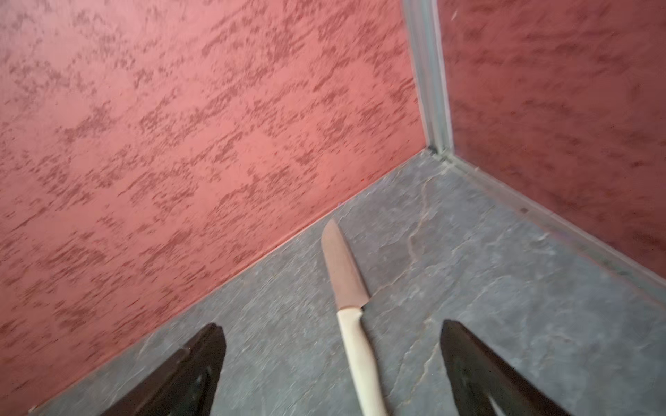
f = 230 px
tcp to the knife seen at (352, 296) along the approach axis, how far 191 mm ahead.
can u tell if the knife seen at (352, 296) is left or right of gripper That's right.
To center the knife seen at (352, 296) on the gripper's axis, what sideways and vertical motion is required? The gripper should go 33 mm to the right and 178 mm down.
